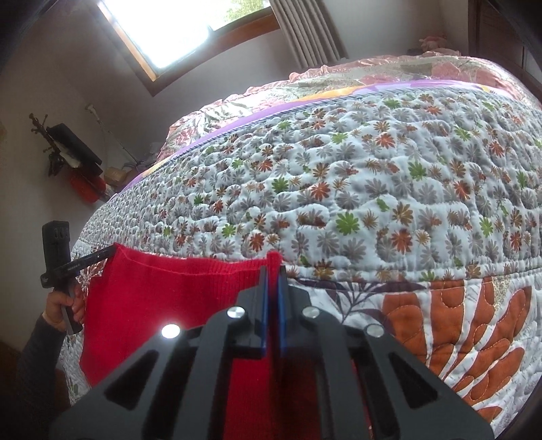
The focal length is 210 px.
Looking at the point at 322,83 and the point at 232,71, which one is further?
the point at 232,71

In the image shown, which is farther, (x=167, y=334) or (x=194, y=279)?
(x=194, y=279)

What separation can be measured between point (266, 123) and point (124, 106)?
2.42 meters

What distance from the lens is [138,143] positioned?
2.04 metres

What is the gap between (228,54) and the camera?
1193 mm

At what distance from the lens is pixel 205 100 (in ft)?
5.15

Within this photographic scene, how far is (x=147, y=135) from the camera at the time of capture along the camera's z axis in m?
1.96

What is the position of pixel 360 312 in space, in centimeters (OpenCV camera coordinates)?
(4.8, 5.0, 9.9)

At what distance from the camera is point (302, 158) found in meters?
0.15

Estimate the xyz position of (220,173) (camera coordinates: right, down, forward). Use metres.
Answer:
(-0.052, -0.049, 0.202)

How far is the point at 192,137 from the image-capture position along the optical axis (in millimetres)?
979

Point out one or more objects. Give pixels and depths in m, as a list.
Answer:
- red garment [162, 298]: 0.168 m
- wide bed [373, 203]: 0.112 m

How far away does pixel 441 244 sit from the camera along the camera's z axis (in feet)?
0.29

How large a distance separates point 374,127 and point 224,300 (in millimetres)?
163

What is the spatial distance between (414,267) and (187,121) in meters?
1.38

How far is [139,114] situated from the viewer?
5.617 ft

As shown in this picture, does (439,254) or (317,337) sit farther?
(439,254)

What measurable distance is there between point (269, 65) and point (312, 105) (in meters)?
1.50
